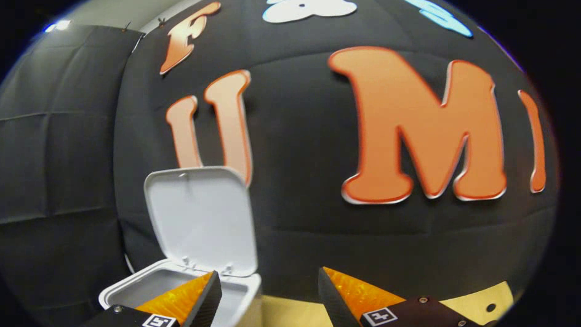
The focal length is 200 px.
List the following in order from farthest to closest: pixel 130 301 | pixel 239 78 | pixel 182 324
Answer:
pixel 239 78 > pixel 130 301 > pixel 182 324

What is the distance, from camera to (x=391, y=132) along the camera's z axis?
12.13 inches

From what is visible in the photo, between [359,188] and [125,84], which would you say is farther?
[125,84]

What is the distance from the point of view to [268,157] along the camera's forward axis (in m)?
0.388

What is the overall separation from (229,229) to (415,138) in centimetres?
35.3

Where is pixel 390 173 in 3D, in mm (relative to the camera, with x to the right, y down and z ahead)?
(178, 16, 318)

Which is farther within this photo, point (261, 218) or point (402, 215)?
point (261, 218)

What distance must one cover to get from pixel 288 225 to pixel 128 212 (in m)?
0.506

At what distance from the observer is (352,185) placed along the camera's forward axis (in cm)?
34.4

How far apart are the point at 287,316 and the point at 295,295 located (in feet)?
0.338

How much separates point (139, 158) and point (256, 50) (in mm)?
447

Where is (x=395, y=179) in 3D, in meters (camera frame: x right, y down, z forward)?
(0.189, 0.026, 0.317)

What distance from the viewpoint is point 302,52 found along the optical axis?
1.129ft

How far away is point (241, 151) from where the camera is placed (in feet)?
1.301

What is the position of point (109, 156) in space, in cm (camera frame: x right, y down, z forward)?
(-60.8, -5.3, 46.3)

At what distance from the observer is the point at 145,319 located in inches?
1.65

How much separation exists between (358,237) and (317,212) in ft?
0.336

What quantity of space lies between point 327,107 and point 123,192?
62.3cm

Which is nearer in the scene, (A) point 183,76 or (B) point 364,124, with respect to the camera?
(B) point 364,124

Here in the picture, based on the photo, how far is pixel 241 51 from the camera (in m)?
0.383

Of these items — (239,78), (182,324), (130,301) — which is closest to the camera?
(182,324)

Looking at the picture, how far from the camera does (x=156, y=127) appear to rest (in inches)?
17.22

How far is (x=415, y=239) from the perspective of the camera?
1.028 feet
